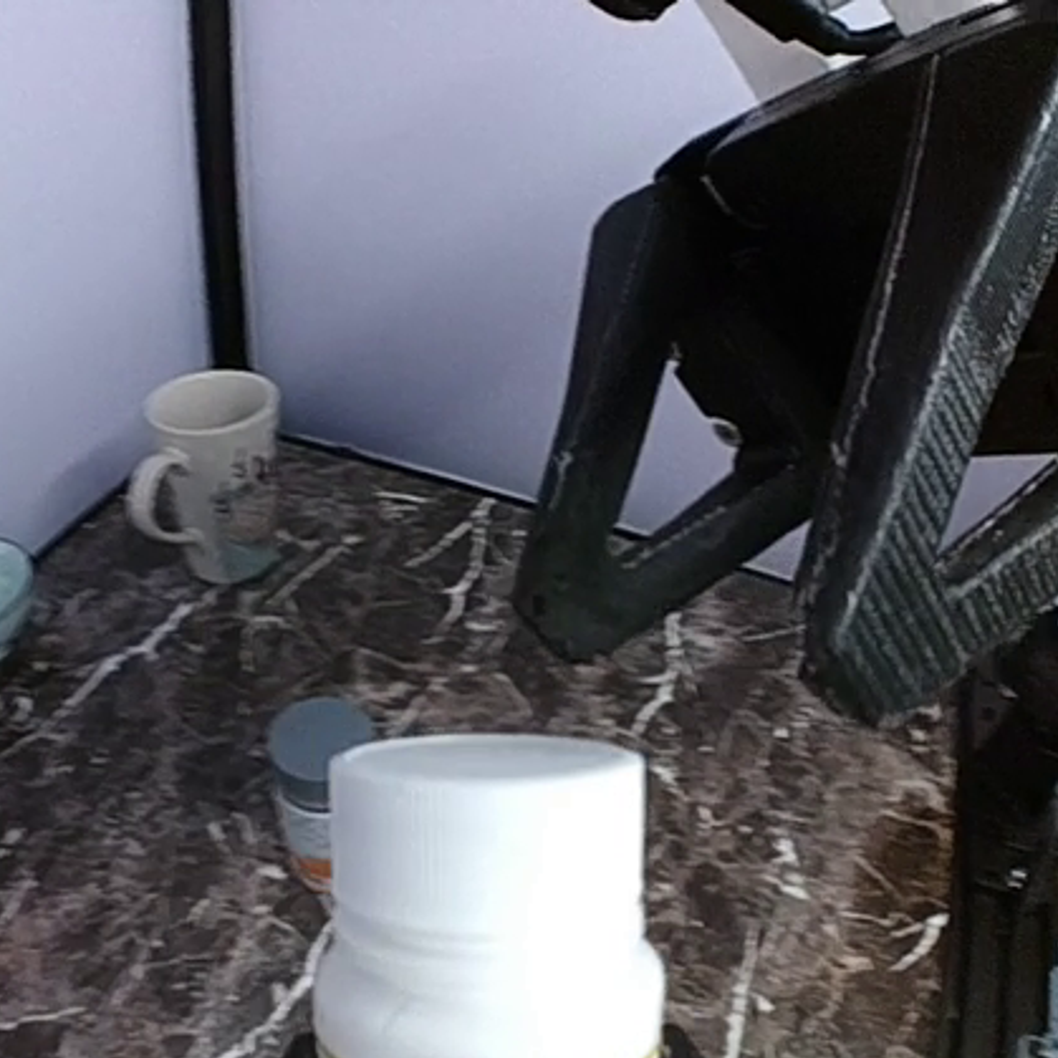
Moving sideways at a steady speed, the cream mug would exit the picture slowest by heading which way, right or left? -> right
One statement says the cream mug is right of the image centre; another says it is left. Which should be accepted, the second or the first? -> the second
